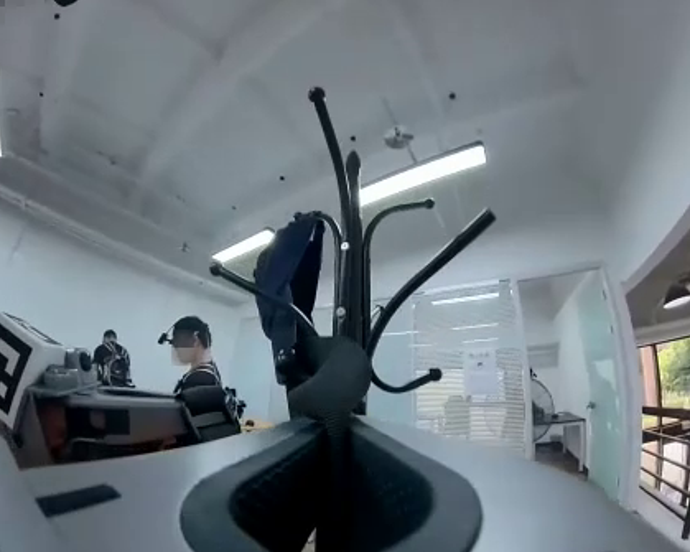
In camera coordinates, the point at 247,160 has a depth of 2.81 meters.
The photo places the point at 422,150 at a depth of 2.49 meters.
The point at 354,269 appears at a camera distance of 0.33 meters.
